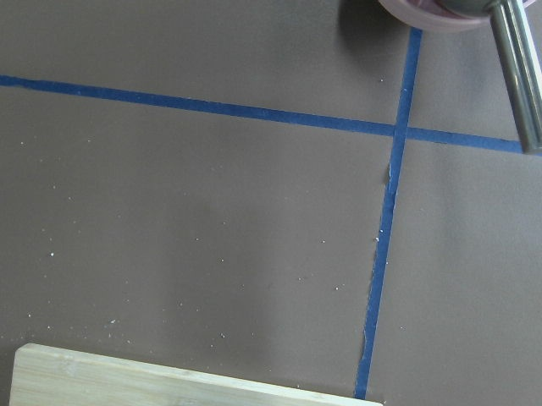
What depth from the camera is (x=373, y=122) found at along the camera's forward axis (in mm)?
338

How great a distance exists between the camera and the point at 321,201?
343 mm

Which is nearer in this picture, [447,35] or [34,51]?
[447,35]

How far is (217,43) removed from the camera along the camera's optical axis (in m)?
0.345

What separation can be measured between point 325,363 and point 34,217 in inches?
11.65

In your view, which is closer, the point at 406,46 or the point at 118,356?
the point at 406,46

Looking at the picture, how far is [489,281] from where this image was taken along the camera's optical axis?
0.336 m

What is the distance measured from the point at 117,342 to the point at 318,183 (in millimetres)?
233

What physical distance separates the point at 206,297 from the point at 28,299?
16.7 centimetres

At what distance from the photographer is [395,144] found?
0.338 meters

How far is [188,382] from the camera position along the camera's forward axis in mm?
339

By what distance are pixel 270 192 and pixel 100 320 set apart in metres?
0.195

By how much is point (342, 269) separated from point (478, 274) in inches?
4.58

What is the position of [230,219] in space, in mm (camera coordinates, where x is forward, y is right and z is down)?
(349, -37, 16)

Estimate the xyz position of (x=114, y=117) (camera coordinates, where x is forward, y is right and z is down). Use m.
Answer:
(0.352, -0.142, -0.076)

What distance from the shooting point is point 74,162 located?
356mm

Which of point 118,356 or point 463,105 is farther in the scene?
point 118,356

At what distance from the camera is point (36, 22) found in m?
0.355

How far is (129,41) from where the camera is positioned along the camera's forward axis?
350 millimetres

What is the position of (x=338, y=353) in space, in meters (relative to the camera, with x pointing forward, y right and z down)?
(0.346, 0.058, 0.135)

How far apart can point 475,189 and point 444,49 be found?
12.3 centimetres
